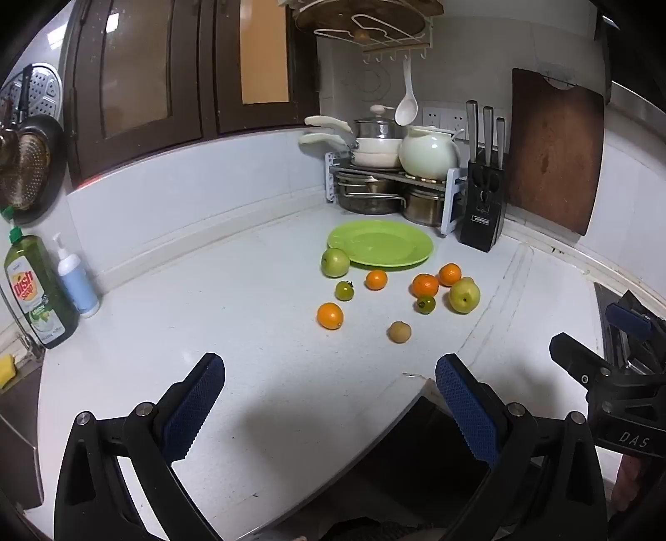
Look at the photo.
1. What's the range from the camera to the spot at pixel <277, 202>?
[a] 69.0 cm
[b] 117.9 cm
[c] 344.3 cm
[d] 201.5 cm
[a] 69.0 cm
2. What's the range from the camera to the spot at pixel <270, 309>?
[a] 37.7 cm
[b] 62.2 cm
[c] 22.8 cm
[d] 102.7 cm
[a] 37.7 cm
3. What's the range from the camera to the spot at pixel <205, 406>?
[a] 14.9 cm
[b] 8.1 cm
[b] 8.1 cm
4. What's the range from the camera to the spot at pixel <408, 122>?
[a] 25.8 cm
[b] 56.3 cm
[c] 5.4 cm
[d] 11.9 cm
[b] 56.3 cm
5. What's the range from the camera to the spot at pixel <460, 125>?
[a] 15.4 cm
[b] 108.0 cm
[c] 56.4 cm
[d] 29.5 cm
[c] 56.4 cm
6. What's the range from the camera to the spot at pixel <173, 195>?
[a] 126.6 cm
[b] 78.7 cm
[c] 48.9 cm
[c] 48.9 cm
